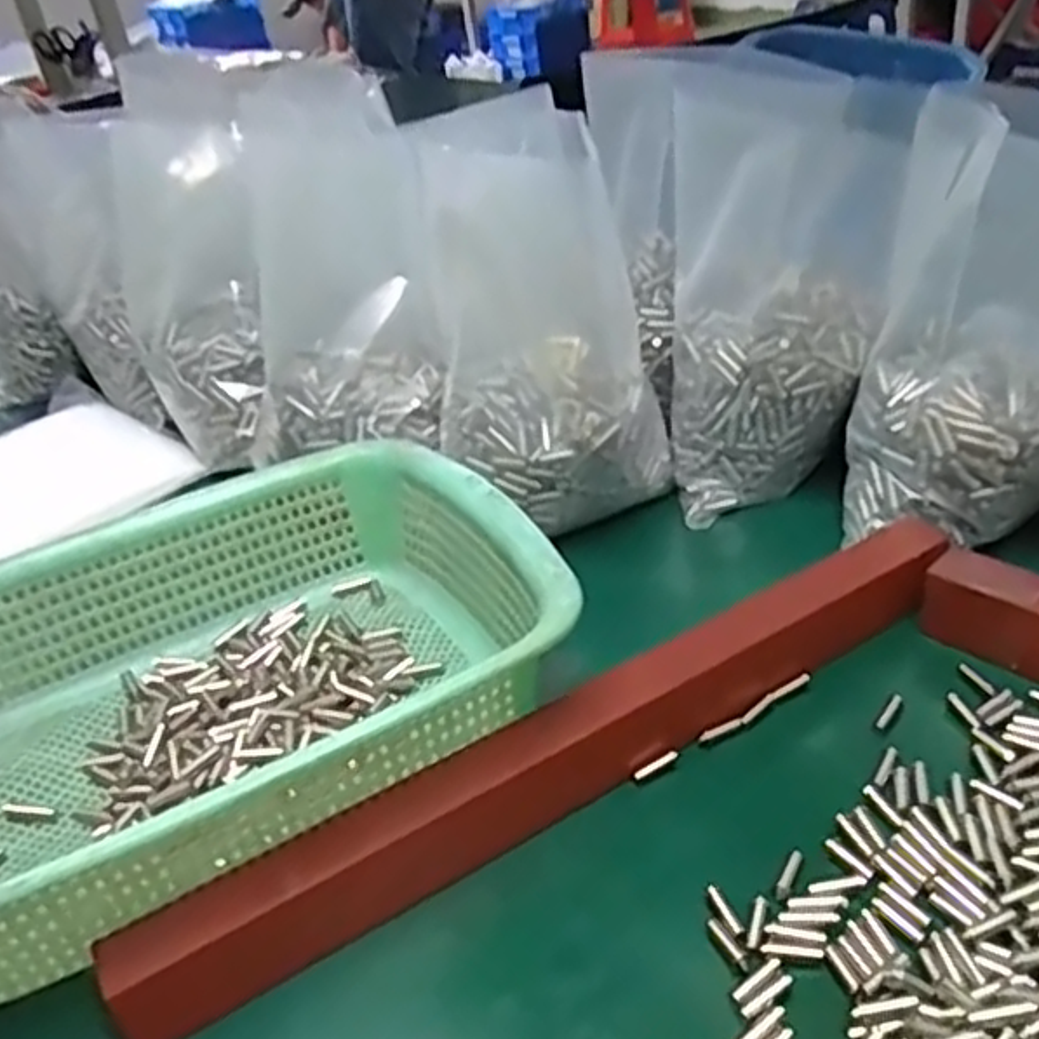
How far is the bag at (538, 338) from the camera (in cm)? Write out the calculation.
Edges: (470, 105), (572, 531)
True size: about 24.9 cm
Size in the image = sqrt((572 - 470)^2 + (531 - 105)^2) = 438 px
Focal length: about 1010 px
Distance from the camera = focal length * true size / size in the image = 1010 * 24.9 / 438 = 57.4 cm
